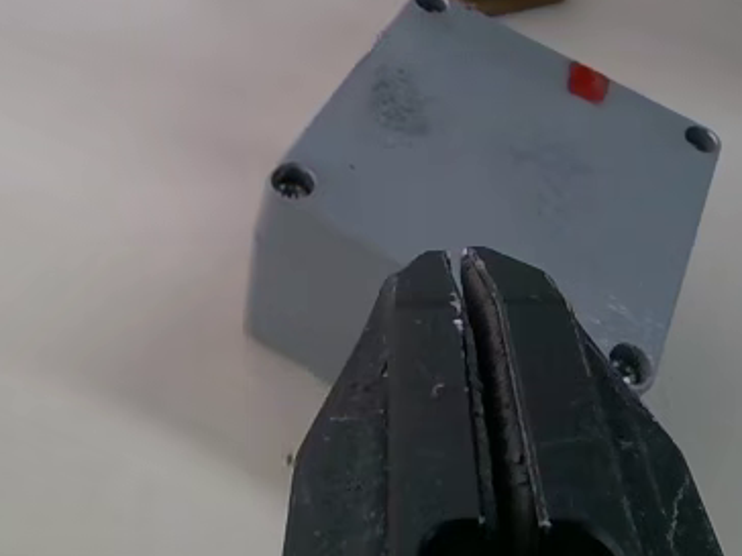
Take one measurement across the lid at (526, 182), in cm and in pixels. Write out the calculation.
Actual size ≈ 7.3 cm
Edge pixels: (336, 89), (686, 260)
Size in the image = √((686 - 336)² + (260 - 89)²) = 390 px
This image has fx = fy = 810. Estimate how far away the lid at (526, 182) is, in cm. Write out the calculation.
Distance = focal length · actual size / size in the image = 810 · 7.3 / 390 = 15.2 cm
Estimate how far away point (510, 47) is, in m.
0.172
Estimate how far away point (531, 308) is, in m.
0.075
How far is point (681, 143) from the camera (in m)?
0.167
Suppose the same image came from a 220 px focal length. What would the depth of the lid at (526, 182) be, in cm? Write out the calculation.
Distance = focal length · actual size / size in the image = 220 · 7.3 / 390 = 4.1 cm
